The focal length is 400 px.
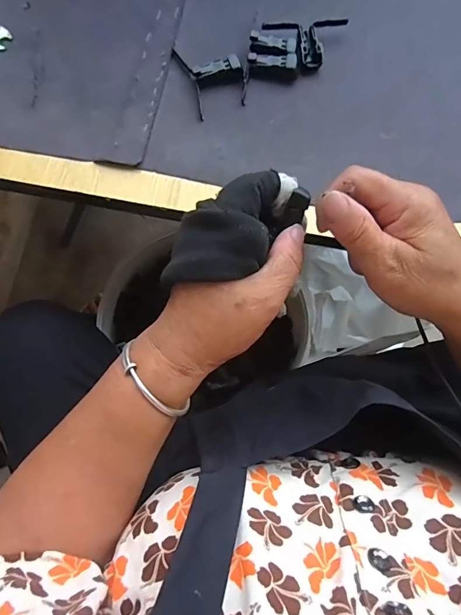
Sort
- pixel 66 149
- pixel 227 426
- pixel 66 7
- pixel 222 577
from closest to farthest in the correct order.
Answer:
pixel 222 577 → pixel 227 426 → pixel 66 149 → pixel 66 7

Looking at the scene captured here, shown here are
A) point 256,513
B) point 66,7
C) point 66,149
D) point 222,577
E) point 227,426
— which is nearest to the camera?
point 222,577

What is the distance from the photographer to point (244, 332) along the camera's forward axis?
0.232m

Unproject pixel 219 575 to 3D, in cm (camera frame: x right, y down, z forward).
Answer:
(-0.5, 12.0, 17.9)

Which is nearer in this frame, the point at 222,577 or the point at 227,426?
the point at 222,577

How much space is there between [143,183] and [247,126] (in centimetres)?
11.2

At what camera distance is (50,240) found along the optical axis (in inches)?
33.94

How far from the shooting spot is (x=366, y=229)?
0.739ft

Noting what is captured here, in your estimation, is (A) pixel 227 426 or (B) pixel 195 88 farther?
(B) pixel 195 88

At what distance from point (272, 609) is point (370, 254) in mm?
181

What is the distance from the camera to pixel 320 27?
39.0 cm

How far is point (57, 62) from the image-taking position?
1.258 feet

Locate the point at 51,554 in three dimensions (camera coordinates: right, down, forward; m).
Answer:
(-0.105, 0.145, 0.234)

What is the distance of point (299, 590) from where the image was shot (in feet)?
0.621

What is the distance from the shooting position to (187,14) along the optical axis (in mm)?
402

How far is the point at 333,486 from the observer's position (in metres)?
0.256

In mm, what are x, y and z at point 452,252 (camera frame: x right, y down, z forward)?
(124, -31, 222)

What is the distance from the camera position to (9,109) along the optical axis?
0.370m

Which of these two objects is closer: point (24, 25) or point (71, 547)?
point (71, 547)

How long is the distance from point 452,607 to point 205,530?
0.124 metres

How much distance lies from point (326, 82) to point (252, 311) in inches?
11.25

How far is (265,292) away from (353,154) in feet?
0.713

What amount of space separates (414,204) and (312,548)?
0.195 metres
